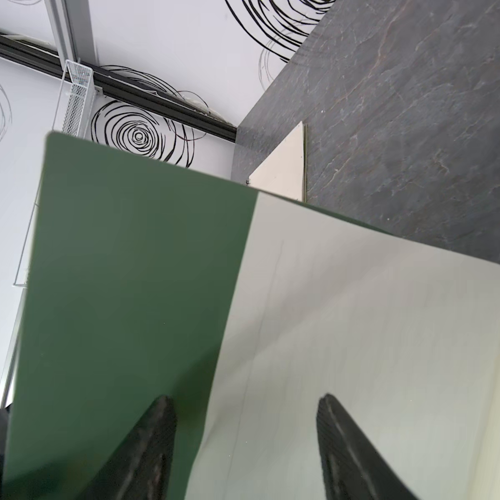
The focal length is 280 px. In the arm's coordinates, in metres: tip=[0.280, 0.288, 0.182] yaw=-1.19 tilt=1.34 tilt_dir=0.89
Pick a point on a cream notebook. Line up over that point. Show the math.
Cream notebook: at (488, 370)
Going straight down, the gripper lands at: (475, 420)
Offset right in the picture ≈ 0.012 m
Offset up in the picture ≈ 0.021 m
Picture right, in the arm's axes = (cos(yaw), sin(yaw)) = (cos(-1.19), sin(-1.19)) = (0.372, -0.928)
Picture up, in the arm's axes = (-sin(yaw), cos(yaw)) = (0.928, 0.372)
Move = offset right × picture right + offset up × picture up = 0.012 × (0.372, -0.928) + 0.021 × (0.928, 0.372) = (0.024, -0.003) m
New position = tip + move = (0.280, 0.288) + (0.024, -0.003) = (0.304, 0.285) m
Length of the move = √(0.024² + (-0.003)²) = 0.024 m
Lined up already (within 0.02 m)? 0.024 ≥ 0.02, so no
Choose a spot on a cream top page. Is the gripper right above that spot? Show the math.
Cream top page: at (368, 316)
Going straight down, the gripper lands at: (475, 420)
Offset right in the picture ≈ 0.017 m, ignoring height (the point only appears left of the landing spot because of the viewpoint)
Offset up in the picture ≈ 0.033 m
Picture right, in the arm's axes = (cos(yaw), sin(yaw)) = (cos(-1.19), sin(-1.19)) = (0.372, -0.928)
Picture up, in the arm's axes = (-sin(yaw), cos(yaw)) = (0.928, 0.372)
Move = offset right × picture right + offset up × picture up = 0.017 × (0.372, -0.928) + 0.033 × (0.928, 0.372) = (0.037, -0.004) m
New position = tip + move = (0.280, 0.288) + (0.037, -0.004) = (0.317, 0.284) m
Length of the move = √(0.037² + (-0.004)²) = 0.037 m
Lined up (within 0.02 m)? 0.037 ≥ 0.02, so no
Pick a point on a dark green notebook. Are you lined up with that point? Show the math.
Dark green notebook: at (391, 336)
Going straight down, the gripper lands at: (475, 420)
Offset right in the picture ≈ 0.015 m, ignoring height (the point only appears left of the landing spot because of the viewpoint)
Offset up in the picture ≈ 0.027 m
Picture right, in the arm's axes = (cos(yaw), sin(yaw)) = (cos(-1.19), sin(-1.19)) = (0.372, -0.928)
Picture up, in the arm's axes = (-sin(yaw), cos(yaw)) = (0.928, 0.372)
Move = offset right × picture right + offset up × picture up = 0.015 × (0.372, -0.928) + 0.027 × (0.928, 0.372) = (0.031, -0.004) m
New position = tip + move = (0.280, 0.288) + (0.031, -0.004) = (0.311, 0.284) m
Length of the move = √(0.031² + (-0.004)²) = 0.031 m
Lined up (within 0.02 m)? 0.031 ≥ 0.02, so no
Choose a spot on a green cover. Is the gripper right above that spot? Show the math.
Green cover: at (141, 235)
Going straight down, the gripper lands at: (475, 420)
Offset right in the picture ≈ 0.012 m, ignoring height (the point only appears left of the landing spot because of the viewpoint)
Offset up in the picture ≈ 0.046 m
Picture right, in the arm's axes = (cos(yaw), sin(yaw)) = (cos(-1.19), sin(-1.19)) = (0.372, -0.928)
Picture up, in the arm's axes = (-sin(yaw), cos(yaw)) = (0.928, 0.372)
Move = offset right × picture right + offset up × picture up = 0.012 × (0.372, -0.928) + 0.046 × (0.928, 0.372) = (0.047, 0.006) m
New position = tip + move = (0.280, 0.288) + (0.047, 0.006) = (0.327, 0.294) m
Length of the move = √(0.047² + 0.006²) = 0.047 m
Lined up (within 0.02 m)? 0.047 ≥ 0.02, so no
